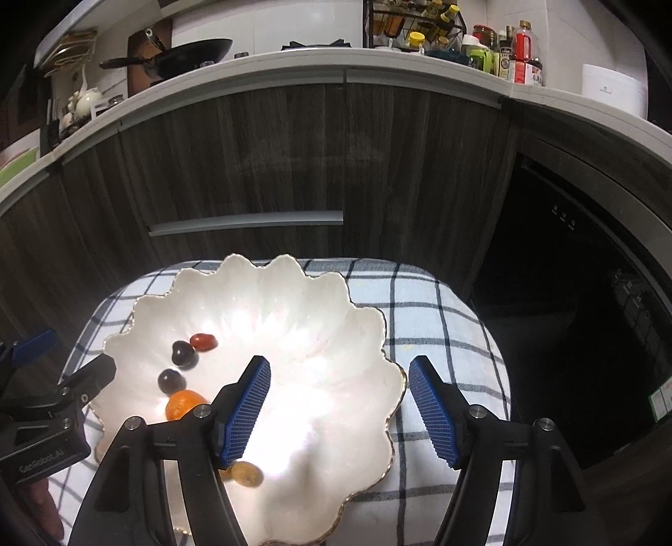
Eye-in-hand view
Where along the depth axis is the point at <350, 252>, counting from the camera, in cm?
68.8
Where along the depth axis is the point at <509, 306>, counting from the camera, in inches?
21.1
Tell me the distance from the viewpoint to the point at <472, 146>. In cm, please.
47.2
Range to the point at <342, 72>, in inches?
14.8
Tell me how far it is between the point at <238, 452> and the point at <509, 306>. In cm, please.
64.9
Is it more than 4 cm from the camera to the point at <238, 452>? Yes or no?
Yes
